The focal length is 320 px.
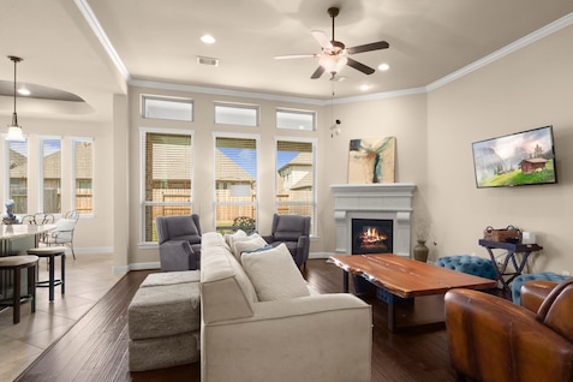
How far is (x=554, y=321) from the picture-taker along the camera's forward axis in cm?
145

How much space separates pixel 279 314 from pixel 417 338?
5.54 feet

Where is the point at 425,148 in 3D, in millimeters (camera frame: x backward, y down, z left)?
(-5850, -803, -2666)

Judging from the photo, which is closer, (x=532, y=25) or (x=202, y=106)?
(x=532, y=25)

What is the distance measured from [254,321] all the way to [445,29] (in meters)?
4.11

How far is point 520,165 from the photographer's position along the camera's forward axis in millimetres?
3776

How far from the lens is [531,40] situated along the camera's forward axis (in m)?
3.89

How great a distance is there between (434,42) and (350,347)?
163 inches

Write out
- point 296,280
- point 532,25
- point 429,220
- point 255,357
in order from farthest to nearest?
point 429,220 → point 532,25 → point 296,280 → point 255,357

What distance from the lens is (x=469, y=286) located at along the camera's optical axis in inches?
102

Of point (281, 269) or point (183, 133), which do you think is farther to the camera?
point (183, 133)

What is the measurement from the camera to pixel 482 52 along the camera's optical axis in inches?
175

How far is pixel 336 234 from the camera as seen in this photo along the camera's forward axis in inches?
255

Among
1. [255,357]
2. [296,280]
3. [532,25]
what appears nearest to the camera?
[255,357]

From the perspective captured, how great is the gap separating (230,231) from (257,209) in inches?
26.7

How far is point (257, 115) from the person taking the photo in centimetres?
664

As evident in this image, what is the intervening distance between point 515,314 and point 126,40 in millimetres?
5171

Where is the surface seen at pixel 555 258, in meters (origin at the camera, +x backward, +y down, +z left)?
(-3.51, 0.82, -3.27)

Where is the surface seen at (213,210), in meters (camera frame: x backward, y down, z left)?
(-6.30, 0.40, 1.36)

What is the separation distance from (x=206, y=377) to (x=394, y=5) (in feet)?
12.6

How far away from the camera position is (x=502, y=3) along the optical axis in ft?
10.9

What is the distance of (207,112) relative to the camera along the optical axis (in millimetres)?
6310

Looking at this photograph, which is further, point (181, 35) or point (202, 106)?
point (202, 106)
